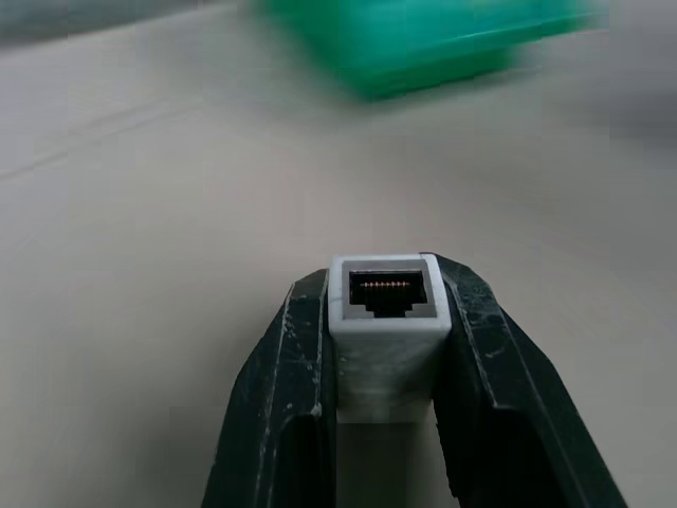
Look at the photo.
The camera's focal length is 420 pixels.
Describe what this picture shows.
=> Two dark gripper fingers hold a small white block with a network-style socket above a pale surface, with a blurry green object in the background.
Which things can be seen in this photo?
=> Gripper fingers, a white Ethernet-style socket, a blurry green object, a pale surface
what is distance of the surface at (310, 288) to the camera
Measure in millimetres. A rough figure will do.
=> 78 millimeters.
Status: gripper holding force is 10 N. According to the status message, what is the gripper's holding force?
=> The gripper's holding force is 10 N.
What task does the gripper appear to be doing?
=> It appears to be holding and moving a small white network connector.
